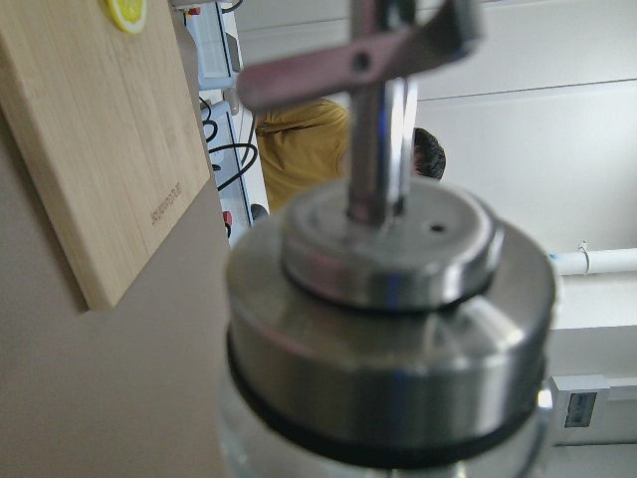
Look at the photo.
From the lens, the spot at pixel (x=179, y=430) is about 43.0 centimetres away.
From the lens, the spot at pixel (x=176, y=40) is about 44.2 centimetres away.
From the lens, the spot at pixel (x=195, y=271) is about 49.5 centimetres away.
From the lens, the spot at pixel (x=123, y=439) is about 33.6 centimetres away.
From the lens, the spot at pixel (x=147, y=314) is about 38.4 centimetres away.
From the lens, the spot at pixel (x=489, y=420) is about 15.2 centimetres away.
